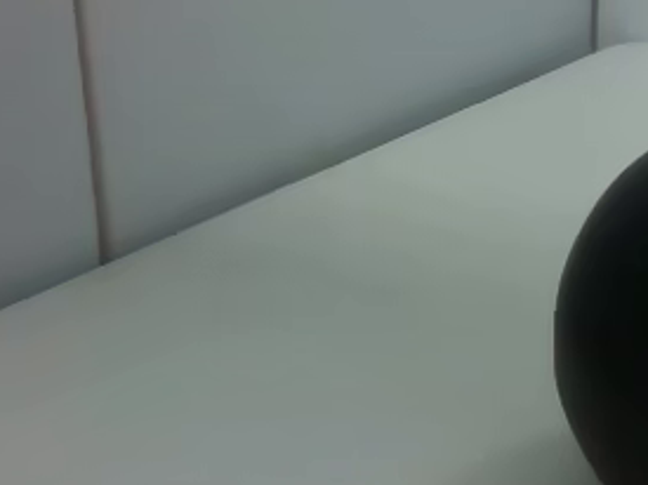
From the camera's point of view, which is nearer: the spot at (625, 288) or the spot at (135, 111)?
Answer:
spot at (625, 288)
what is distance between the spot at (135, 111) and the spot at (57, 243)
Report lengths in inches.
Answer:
2.2
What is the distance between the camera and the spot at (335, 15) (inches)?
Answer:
23.2
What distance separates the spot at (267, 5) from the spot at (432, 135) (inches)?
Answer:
4.7
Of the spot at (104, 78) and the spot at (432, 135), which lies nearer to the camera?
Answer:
spot at (104, 78)
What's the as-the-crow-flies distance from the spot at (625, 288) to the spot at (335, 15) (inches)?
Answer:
12.9
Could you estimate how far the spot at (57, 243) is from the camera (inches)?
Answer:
19.2
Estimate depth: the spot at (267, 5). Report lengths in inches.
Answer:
21.8
